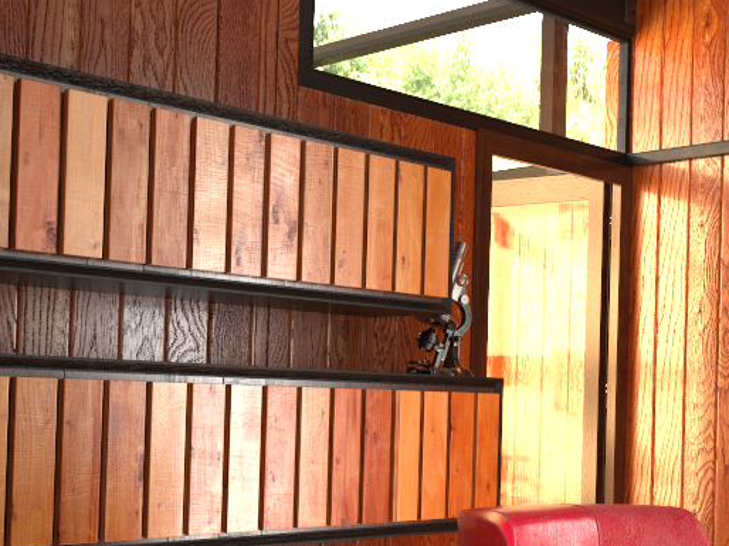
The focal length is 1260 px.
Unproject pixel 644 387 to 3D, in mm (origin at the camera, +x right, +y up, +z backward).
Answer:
(908, -370, -4011)

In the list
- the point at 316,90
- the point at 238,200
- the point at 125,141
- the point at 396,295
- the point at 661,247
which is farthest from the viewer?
the point at 661,247

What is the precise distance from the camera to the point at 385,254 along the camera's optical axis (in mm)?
2950

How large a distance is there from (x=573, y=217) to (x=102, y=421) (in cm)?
217

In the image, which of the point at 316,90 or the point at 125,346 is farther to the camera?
the point at 316,90

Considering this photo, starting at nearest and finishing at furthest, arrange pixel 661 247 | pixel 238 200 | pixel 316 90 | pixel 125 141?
1. pixel 125 141
2. pixel 238 200
3. pixel 316 90
4. pixel 661 247

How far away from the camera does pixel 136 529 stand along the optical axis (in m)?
2.47

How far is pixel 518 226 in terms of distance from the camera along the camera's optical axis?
434 centimetres

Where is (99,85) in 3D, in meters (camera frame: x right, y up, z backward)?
(-0.50, 0.36, -2.51)

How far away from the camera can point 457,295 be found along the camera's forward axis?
128 inches

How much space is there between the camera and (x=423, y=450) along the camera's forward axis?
300 cm

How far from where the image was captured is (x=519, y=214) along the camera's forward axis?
4.35 metres

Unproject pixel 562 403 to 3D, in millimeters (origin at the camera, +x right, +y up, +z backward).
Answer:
(663, -436, -4163)

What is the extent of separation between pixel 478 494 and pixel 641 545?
905mm

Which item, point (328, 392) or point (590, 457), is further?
point (590, 457)

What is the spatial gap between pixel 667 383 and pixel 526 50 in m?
1.13

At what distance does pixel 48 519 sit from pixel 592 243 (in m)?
2.30

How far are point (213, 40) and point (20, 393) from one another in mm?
1085

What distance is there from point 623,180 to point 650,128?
192 mm

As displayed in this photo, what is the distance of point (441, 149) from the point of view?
11.6 feet

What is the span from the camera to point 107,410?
2.46 m

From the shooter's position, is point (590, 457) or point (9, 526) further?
point (590, 457)

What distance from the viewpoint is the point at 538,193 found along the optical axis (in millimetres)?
4299
